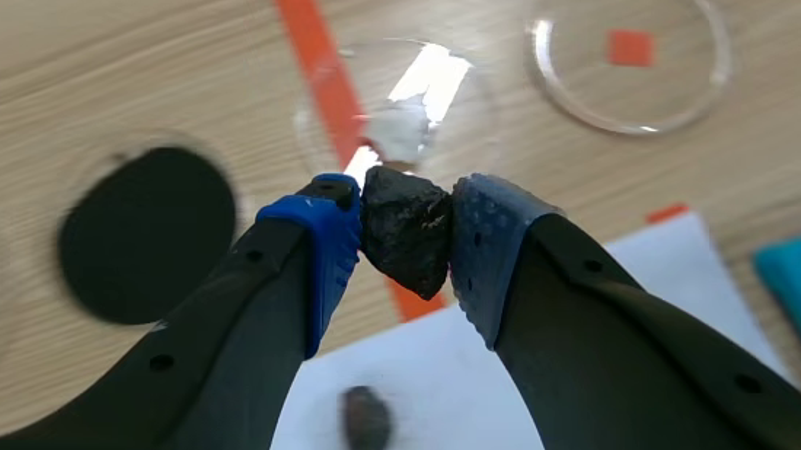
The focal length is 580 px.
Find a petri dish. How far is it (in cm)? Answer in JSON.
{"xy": [629, 45], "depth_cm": 27.4}
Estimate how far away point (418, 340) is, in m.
0.23
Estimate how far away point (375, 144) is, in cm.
25.3
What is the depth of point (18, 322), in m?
0.24
